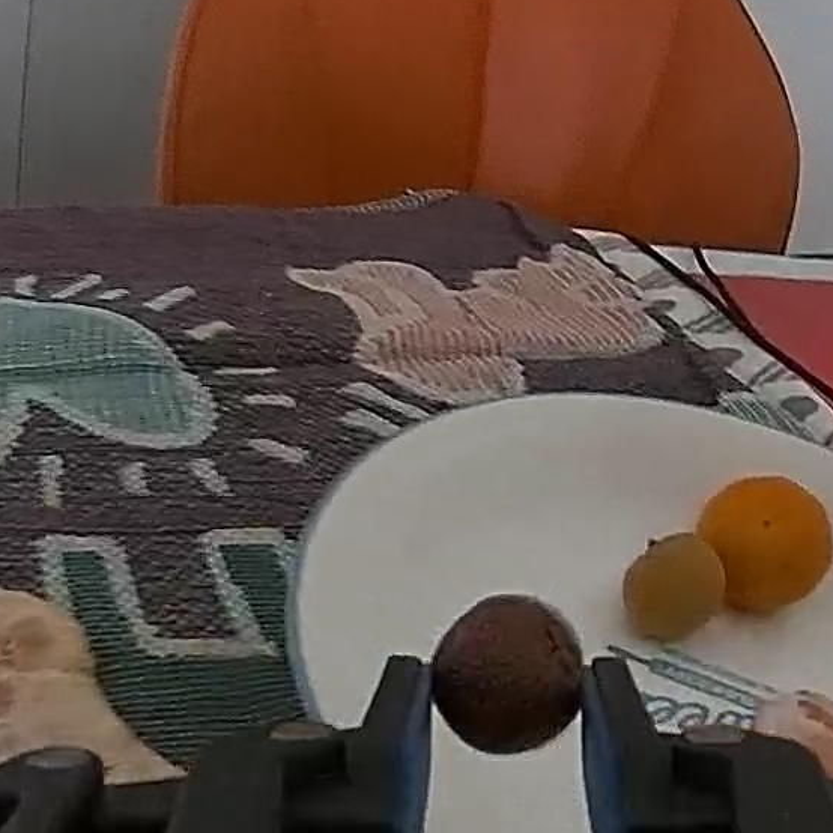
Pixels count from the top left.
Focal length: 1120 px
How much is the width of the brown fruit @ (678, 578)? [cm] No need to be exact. The real-world width of the brown fruit @ (678, 578) is close to 3 centimetres.
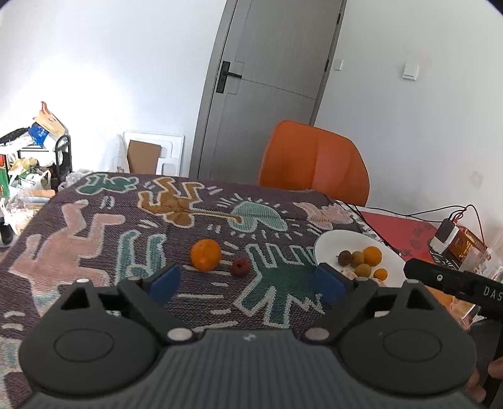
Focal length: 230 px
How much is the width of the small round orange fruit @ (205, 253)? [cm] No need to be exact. The real-world width of the small round orange fruit @ (205, 253) is close to 4 centimetres.
